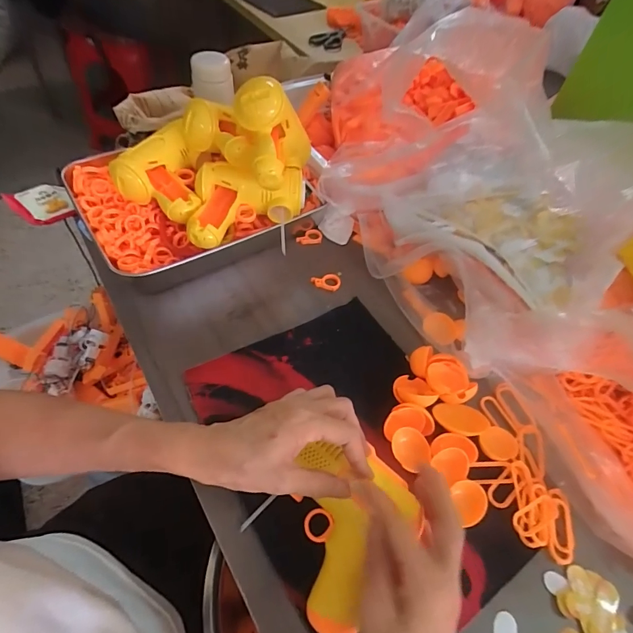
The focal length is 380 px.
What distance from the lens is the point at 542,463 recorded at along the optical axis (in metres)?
0.39

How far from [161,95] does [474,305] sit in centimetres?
84.7

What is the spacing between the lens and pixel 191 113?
47.1 centimetres

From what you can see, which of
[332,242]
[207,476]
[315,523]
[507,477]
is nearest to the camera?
[207,476]

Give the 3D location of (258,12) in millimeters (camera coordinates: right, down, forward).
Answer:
(-196, -1032, 1303)

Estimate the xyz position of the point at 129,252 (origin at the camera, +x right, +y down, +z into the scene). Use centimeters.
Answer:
(-22.4, -7.7, 46.0)

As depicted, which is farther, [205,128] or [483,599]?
[205,128]

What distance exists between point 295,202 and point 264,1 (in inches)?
45.39

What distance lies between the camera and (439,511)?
0.879 feet

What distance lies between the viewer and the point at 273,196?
469 mm

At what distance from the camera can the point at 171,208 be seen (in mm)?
452

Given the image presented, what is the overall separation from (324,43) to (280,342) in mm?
888

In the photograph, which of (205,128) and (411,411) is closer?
(411,411)

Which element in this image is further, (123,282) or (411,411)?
(123,282)

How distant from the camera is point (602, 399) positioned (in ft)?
1.36

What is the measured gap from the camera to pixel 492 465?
1.242 ft

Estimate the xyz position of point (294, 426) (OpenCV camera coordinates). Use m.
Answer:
(-0.016, 0.080, 0.278)

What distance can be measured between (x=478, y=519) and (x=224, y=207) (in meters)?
0.44

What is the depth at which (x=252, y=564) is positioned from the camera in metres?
0.32

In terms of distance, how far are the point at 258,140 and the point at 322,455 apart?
1.113 feet

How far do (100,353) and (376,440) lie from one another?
504mm

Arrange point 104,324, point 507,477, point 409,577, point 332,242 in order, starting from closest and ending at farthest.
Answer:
1. point 409,577
2. point 507,477
3. point 332,242
4. point 104,324

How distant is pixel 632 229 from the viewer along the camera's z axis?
0.45m
